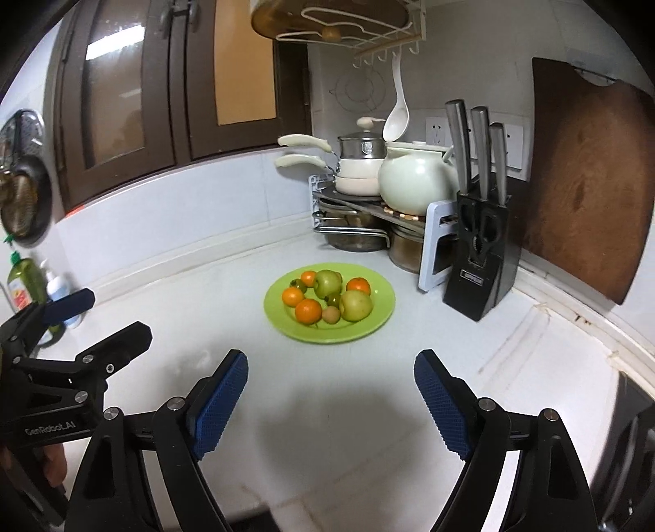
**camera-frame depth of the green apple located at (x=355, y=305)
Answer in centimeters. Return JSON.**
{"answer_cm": 36.7}

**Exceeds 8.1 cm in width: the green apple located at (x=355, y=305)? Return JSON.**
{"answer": false}

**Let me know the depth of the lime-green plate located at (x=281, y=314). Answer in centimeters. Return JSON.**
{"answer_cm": 39.8}

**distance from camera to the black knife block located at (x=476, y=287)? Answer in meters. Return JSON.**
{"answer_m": 0.359}

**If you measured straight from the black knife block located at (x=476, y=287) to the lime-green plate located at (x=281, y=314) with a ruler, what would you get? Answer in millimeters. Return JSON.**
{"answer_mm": 319}

